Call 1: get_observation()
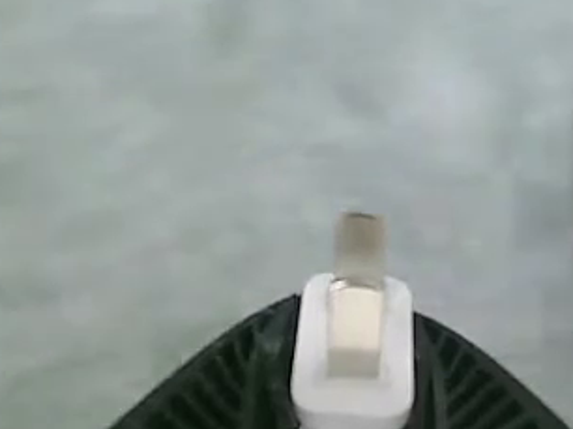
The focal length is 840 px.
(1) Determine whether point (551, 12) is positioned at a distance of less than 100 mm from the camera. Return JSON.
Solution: {"answer": false}
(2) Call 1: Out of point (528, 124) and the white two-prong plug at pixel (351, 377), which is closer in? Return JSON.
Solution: {"answer": "white two-prong plug at pixel (351, 377)"}
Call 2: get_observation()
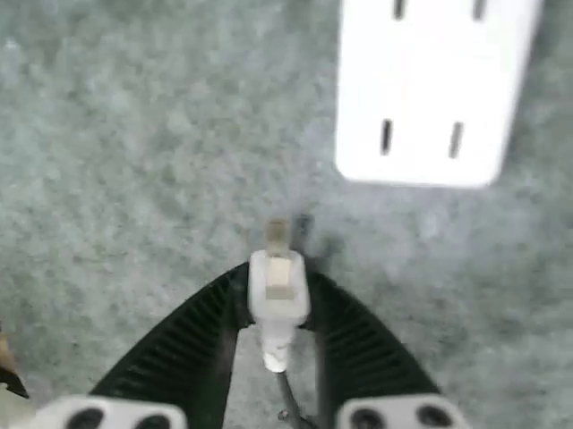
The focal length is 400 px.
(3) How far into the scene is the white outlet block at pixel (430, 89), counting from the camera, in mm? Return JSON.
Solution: {"answer_mm": 75}
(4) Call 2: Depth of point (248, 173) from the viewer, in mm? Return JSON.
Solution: {"answer_mm": 109}
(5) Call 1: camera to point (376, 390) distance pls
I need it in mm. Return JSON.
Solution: {"answer_mm": 118}
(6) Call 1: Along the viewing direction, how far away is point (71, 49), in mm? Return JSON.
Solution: {"answer_mm": 192}
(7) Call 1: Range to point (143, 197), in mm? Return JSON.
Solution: {"answer_mm": 206}
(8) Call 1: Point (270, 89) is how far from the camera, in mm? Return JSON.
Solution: {"answer_mm": 189}
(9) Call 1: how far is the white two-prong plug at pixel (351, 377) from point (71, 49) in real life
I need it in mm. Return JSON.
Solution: {"answer_mm": 109}
